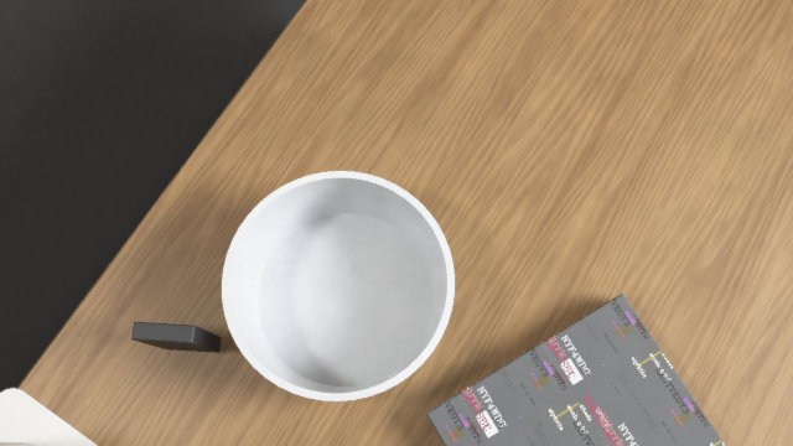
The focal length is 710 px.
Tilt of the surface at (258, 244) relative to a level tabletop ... 84 degrees
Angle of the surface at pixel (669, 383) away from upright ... 90 degrees
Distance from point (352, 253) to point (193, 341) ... 5 inches
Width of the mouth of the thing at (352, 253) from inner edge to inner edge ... 5 inches
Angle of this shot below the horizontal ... 75 degrees
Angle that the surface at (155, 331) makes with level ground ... 0 degrees
